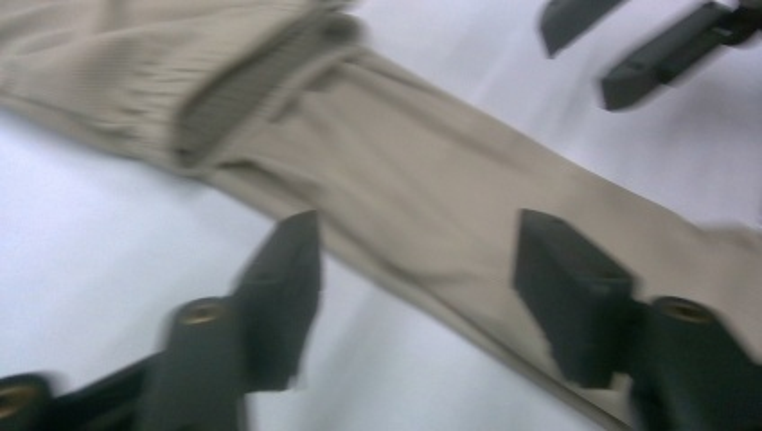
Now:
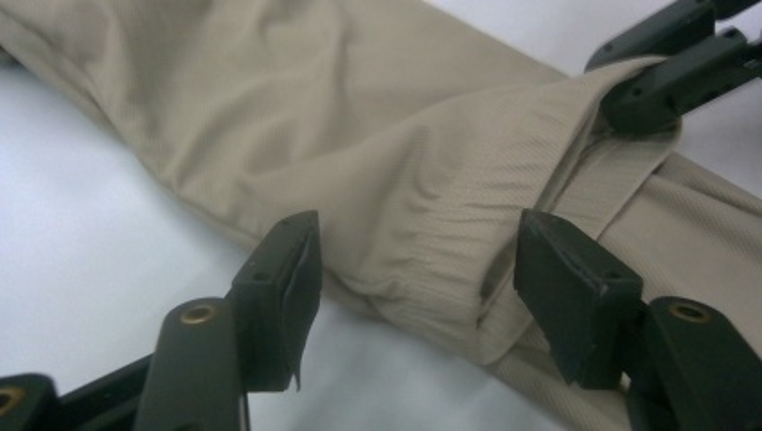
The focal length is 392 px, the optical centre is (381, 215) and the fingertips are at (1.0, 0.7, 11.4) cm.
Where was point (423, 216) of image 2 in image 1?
[146, 79]
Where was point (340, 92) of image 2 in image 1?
[116, 11]
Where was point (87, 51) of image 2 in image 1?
out of view
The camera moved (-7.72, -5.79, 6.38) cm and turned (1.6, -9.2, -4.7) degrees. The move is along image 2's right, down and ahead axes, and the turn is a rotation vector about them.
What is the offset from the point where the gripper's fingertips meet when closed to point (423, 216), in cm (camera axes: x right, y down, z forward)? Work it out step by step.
In image 1: (146, 79)
Lens distortion: small
Without the rotation = (146, 79) rotated by (-1.6, 9.2, 4.7) degrees = (236, 86)
Parallax in x = 236 - 423 = -187 px
Pixels from centre = 236 - 381 = -145 px
Depth = (focal length * move right - pixels from centre * move ahead) / parallax = (392 * (-7.72) - (-145) * 6.38) / (-187) = (-3026.24 - (-925.1)) / (-187) = -2101.14 / (-187) = 11.2 cm
Right of the camera = (x - centre x) * depth / focal length = (423 - 381) * 11.2 / 392 = 1.2 cm
Down from the camera = (y - centre y) * depth / focal length = (216 - 215) * 11.2 / 392 = 0.0 cm
From the fingertips = (right, down, depth) - fingertips = (1.2, 0.0, 11.2) - (1.0, 0.7, 11.4) = (0.2, -0.7, -0.2) cm
Between the fingers? yes
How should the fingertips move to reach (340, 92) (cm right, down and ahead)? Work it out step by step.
In image 1: (116, 11)
Lens distortion: small
Without the rotation = (116, 11) rotated by (-1.6, 9.2, 4.7) degrees = (217, 24)
Parallax in x = 217 - 340 = -123 px
Pixels from centre = 217 - 381 = -164 px
Depth = (focal length * move right - pixels from centre * move ahead) / parallax = (392 * (-7.72) - (-164) * 6.38) / (-123) = (-3026.24 - (-1046.32)) / (-123) = -1979.92 / (-123) = 16.1 cm
Right of the camera = (x - centre x) * depth / focal length = (340 - 381) * 16.1 / 392 = -1.7 cm
Down from the camera = (y - centre y) * depth / focal length = (92 - 215) * 16.1 / 392 = -5.1 cm
From the fingertips = (right, down, depth) - fingertips = (-1.7, -5.1, 16.1) - (1.0, 0.7, 11.4) = (-2.7, -5.8, 4.7) cm
Between the fingers? no
